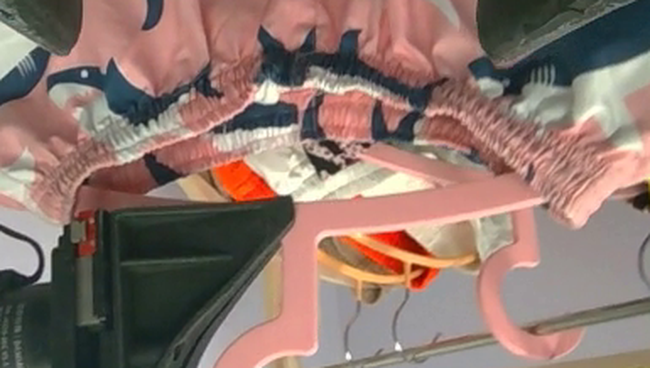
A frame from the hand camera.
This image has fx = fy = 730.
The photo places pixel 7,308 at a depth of 30.3 cm.
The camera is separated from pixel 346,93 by 34.2 cm.
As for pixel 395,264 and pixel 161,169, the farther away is pixel 395,264.
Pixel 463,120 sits 33.4 cm from the camera.
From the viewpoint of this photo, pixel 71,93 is 35.4 cm away.
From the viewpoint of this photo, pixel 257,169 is 53.5 cm away.
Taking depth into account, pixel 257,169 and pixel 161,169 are 18.8 cm apart.
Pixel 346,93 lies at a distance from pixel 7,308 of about 17.8 cm.
